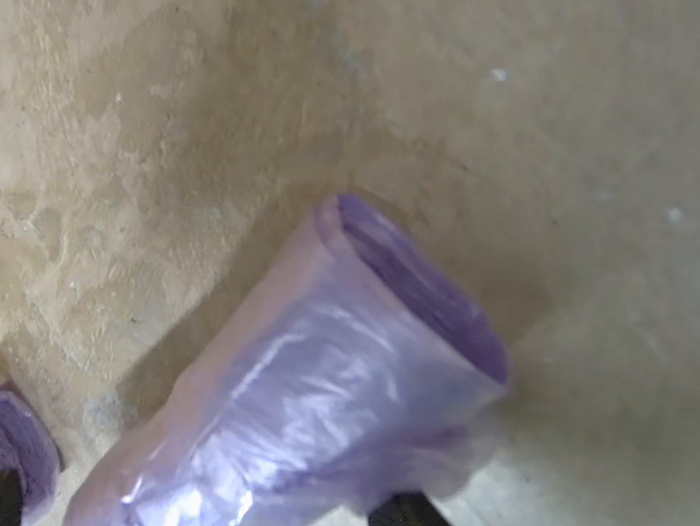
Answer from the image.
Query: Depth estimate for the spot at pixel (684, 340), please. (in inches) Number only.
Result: 4.1
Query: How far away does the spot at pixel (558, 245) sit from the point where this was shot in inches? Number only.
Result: 4.1
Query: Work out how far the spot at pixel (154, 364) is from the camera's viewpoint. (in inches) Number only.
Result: 5.4
